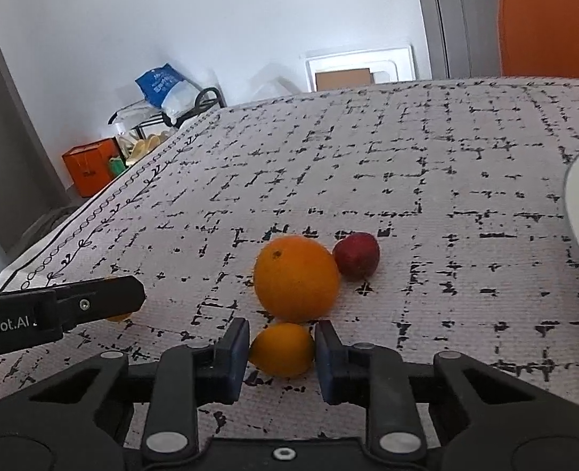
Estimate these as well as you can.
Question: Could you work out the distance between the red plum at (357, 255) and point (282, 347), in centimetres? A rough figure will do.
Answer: Just about 8cm.

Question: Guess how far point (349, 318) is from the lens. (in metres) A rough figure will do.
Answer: Its depth is about 0.18m.

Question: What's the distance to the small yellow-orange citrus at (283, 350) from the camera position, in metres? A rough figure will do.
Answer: Estimated at 0.12m.

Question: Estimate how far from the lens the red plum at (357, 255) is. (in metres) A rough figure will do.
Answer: Around 0.19m.

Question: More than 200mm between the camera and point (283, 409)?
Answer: no

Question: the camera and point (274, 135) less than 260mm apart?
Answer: no

